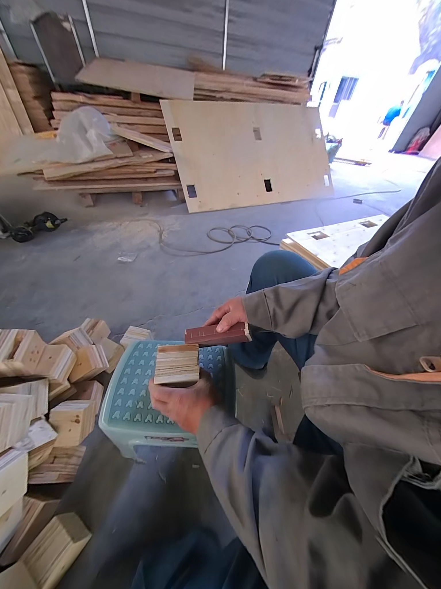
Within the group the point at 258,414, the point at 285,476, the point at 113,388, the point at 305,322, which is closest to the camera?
the point at 285,476

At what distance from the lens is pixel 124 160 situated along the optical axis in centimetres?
162.7

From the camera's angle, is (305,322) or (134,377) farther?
(134,377)

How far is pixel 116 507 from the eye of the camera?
0.541m

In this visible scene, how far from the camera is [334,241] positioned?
1272 mm

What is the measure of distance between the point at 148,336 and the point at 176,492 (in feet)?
1.626

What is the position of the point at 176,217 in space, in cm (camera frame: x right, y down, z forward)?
(-42.3, -73.4, 183.0)

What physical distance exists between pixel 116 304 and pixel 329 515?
106.3 centimetres

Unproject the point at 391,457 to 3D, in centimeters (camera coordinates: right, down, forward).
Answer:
(12.7, 12.1, 14.2)

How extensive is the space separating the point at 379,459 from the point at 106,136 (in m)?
2.268

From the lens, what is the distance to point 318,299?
37.2cm

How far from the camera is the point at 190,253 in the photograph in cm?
140.8

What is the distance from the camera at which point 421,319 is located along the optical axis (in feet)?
0.621

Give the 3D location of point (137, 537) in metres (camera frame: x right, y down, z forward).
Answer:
(-0.212, 0.621, 0.488)

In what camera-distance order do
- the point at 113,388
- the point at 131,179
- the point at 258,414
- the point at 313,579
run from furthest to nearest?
the point at 131,179
the point at 258,414
the point at 113,388
the point at 313,579

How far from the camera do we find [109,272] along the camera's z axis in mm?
1197

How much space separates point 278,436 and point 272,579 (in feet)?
1.745

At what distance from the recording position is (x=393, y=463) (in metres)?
0.137

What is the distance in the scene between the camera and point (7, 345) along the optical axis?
0.495 meters

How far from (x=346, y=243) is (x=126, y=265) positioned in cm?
147.6

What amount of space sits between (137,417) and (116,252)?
1234mm

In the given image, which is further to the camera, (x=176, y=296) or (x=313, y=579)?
(x=176, y=296)

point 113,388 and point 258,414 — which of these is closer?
point 113,388
